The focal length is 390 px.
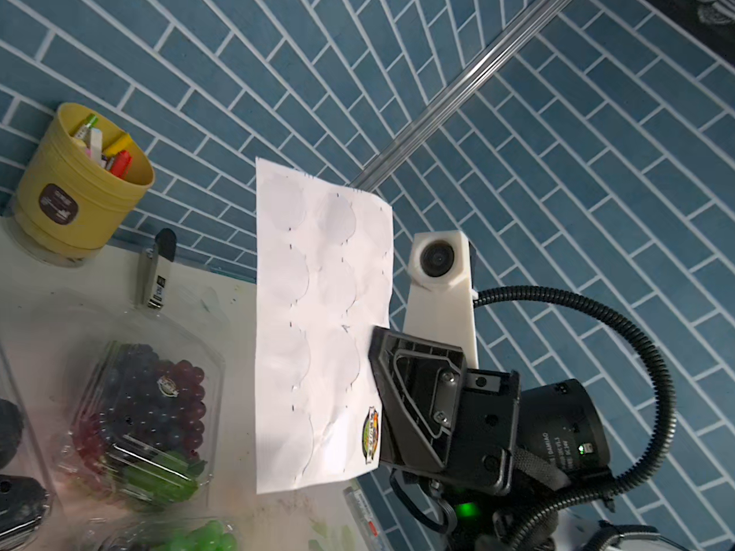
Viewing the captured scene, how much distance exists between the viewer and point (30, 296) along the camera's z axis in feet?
1.32

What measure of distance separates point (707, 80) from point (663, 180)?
0.15 m

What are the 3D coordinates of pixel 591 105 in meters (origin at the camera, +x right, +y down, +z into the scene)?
(0.385, -0.272, 0.785)

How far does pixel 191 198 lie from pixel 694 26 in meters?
0.86

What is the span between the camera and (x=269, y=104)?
624 millimetres

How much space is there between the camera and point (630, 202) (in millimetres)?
733

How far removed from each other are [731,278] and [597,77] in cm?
37.8

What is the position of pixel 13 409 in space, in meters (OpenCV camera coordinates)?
(-0.267, 0.093, 0.250)

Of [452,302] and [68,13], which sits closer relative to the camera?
[452,302]

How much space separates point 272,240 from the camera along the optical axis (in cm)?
15.7

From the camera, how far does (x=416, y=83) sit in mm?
794

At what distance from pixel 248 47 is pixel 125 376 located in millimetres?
427

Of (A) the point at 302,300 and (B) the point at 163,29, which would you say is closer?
(A) the point at 302,300

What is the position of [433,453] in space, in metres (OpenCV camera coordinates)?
(0.032, 0.085, 0.195)

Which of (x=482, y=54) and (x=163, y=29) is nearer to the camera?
(x=163, y=29)

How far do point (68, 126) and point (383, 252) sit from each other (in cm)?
45.8

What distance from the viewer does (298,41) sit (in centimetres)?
58.1

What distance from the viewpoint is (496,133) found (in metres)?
0.84

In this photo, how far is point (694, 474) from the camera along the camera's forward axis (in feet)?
2.06

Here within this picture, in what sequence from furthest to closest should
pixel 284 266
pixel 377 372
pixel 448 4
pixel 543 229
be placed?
1. pixel 543 229
2. pixel 448 4
3. pixel 377 372
4. pixel 284 266

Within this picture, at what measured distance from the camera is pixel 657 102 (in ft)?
2.46

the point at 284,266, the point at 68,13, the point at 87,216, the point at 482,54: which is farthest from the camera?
the point at 482,54

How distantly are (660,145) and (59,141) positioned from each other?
34.31 inches
